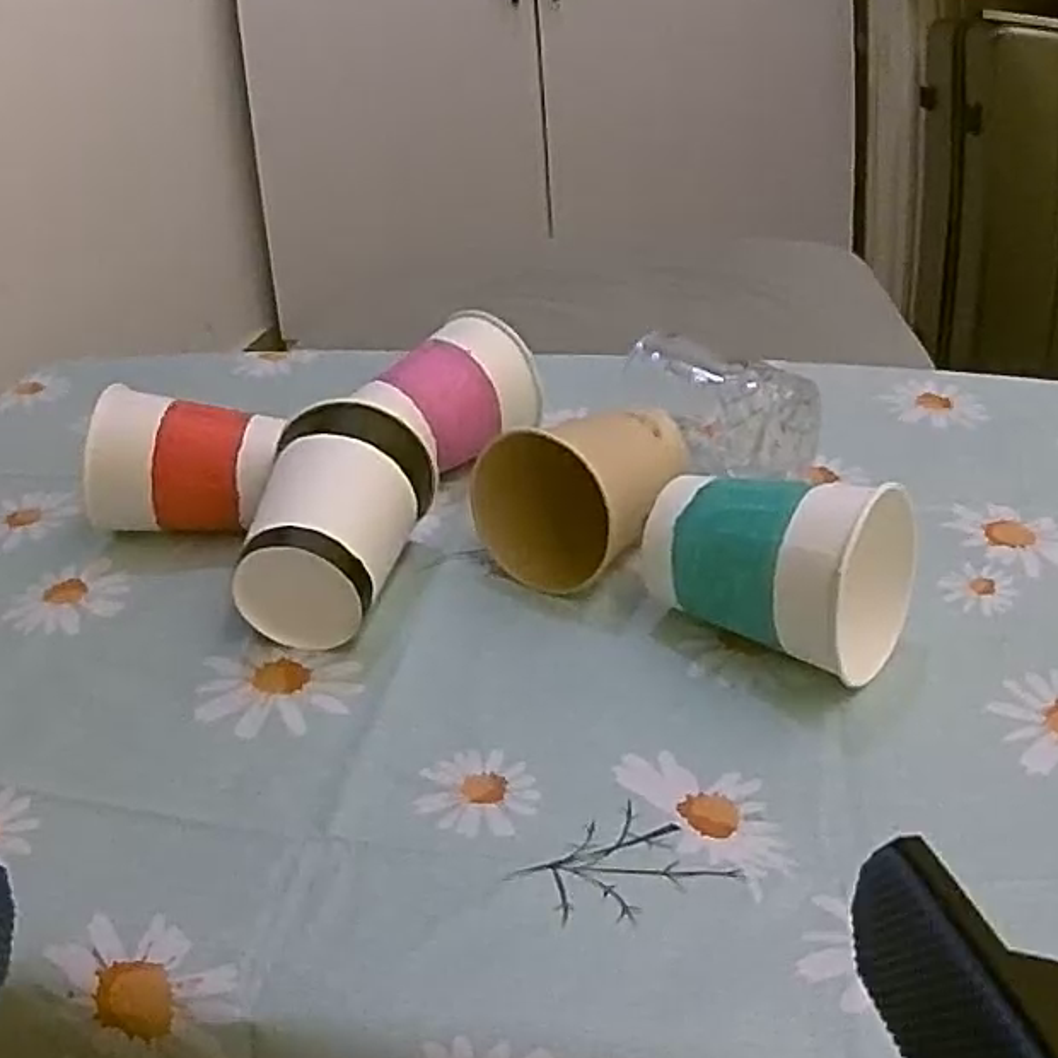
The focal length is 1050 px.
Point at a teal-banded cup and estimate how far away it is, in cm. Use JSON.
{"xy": [792, 567], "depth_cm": 34.1}
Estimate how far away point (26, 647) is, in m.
0.433
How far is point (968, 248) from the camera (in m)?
1.081
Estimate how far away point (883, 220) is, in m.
1.415
